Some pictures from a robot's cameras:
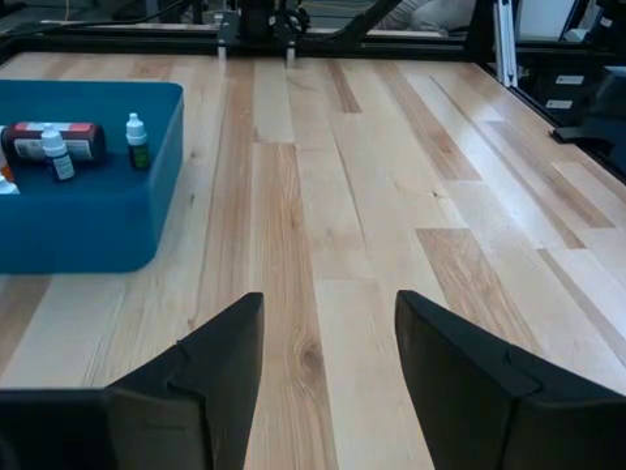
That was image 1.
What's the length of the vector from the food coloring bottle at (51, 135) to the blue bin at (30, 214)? I get 13.1 centimetres.
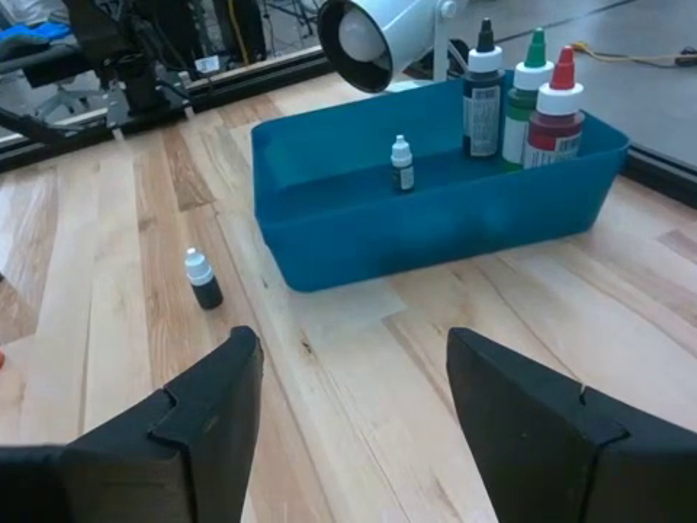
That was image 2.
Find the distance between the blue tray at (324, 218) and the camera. Depth: 30.1 centimetres.
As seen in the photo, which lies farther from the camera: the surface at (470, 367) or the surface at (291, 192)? The surface at (291, 192), it's more distant.
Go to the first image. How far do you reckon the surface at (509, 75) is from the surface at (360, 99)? My estimate is 25.4 centimetres.
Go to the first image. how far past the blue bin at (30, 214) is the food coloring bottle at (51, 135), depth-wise Around 9.9 centimetres, I think.
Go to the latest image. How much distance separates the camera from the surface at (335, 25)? Looks like 51.9 centimetres.
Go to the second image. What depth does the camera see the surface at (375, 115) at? Its depth is about 44.2 centimetres.
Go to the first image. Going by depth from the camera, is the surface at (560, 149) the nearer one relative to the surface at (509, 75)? yes
